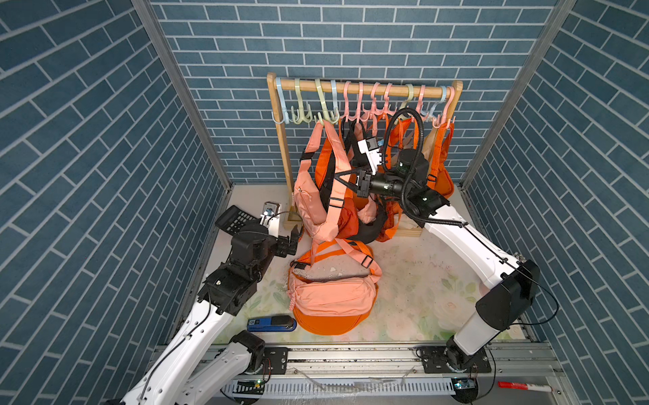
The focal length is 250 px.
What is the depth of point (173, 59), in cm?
81.6
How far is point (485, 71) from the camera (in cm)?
86.5
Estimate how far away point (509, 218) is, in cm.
96.3
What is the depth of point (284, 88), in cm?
70.8
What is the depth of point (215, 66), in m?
0.848
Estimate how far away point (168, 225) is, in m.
0.832
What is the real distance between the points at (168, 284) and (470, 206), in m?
1.304
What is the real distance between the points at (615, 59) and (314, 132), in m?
0.759
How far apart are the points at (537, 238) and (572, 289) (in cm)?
18.0
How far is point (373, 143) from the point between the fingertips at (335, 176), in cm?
13.3
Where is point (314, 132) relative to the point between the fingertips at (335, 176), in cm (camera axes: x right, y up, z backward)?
-6.1, 13.7, -6.5
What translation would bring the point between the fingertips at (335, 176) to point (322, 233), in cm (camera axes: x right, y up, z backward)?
-3.7, -16.2, -8.3
